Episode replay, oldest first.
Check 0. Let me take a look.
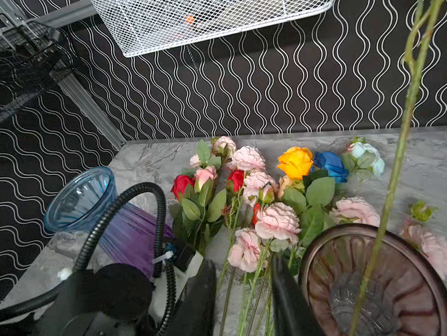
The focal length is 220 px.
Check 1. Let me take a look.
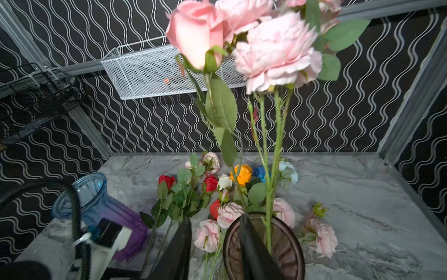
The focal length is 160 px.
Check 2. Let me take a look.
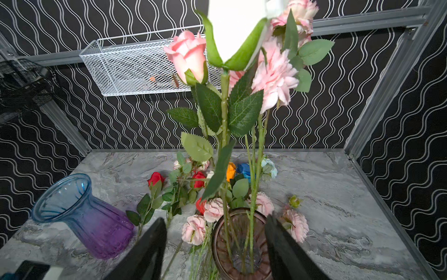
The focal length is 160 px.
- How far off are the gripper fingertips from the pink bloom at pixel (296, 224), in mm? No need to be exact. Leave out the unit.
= 374
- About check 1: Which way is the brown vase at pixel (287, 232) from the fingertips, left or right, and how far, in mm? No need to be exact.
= right: 98
